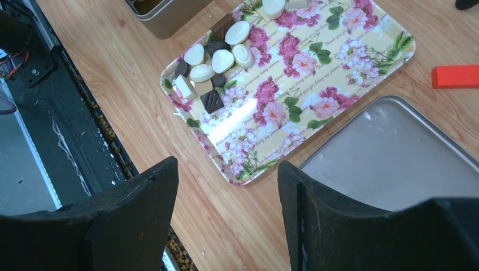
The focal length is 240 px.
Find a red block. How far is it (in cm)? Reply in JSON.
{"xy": [451, 76], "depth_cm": 28.4}
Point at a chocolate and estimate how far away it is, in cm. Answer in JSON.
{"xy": [212, 101], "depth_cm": 34.0}
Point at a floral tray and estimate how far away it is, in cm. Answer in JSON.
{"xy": [328, 50], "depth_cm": 32.9}
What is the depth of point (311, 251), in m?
0.081
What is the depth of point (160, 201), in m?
0.114
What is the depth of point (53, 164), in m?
0.406
